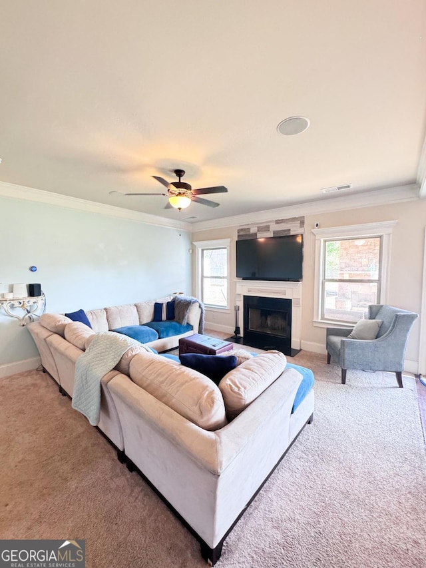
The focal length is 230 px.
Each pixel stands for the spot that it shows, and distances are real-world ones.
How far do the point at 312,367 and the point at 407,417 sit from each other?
128 cm

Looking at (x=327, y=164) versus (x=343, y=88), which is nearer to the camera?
(x=343, y=88)

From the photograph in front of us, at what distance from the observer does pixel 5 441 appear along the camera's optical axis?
2.00 metres

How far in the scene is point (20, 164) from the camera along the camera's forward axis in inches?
99.7

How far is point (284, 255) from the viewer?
4363 millimetres

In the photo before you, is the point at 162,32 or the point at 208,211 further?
the point at 208,211

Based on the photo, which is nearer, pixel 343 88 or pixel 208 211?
pixel 343 88

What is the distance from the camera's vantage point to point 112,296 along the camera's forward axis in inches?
173

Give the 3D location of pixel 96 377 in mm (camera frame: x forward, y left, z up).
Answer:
(1639, 844, -682)

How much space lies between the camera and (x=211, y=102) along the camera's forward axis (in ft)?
5.22

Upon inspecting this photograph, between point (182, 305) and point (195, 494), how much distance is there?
11.5 ft

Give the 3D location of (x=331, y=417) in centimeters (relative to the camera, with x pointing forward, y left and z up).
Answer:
(233, -123, -138)

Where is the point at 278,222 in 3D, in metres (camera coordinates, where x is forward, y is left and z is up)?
(4.46, -1.30, 1.21)

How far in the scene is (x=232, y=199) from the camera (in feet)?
12.4

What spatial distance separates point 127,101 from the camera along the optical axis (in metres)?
1.58

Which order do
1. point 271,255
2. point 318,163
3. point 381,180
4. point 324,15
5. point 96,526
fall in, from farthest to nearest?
point 271,255 → point 381,180 → point 318,163 → point 96,526 → point 324,15

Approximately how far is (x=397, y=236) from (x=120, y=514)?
14.3 feet

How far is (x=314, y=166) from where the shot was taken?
258cm

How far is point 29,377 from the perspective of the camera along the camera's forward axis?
3.17 metres

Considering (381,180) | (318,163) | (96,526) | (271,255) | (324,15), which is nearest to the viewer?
(324,15)

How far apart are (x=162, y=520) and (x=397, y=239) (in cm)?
416

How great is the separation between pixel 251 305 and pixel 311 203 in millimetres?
2301

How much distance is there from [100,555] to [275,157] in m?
3.23
